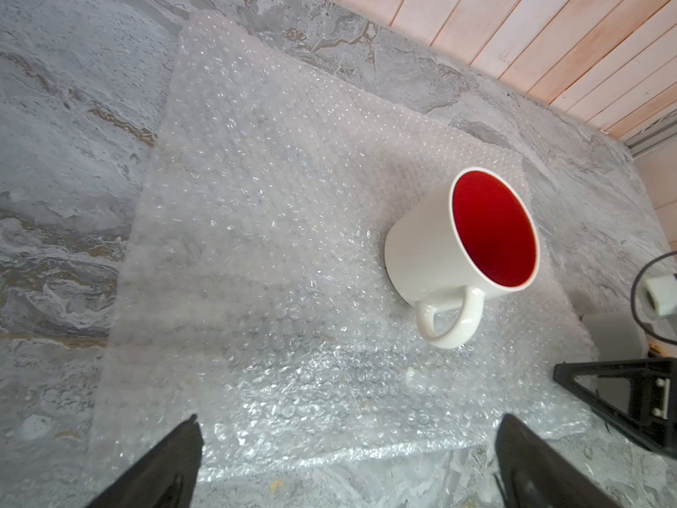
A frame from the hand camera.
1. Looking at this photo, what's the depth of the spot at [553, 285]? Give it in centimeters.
That's 33.7 cm.
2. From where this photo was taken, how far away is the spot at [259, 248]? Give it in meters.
About 0.211 m.
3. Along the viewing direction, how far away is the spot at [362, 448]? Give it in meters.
That's 0.196 m.
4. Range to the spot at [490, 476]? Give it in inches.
8.9 in, roughly.
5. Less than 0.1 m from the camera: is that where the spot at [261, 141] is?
no
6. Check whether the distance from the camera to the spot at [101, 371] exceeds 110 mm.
yes
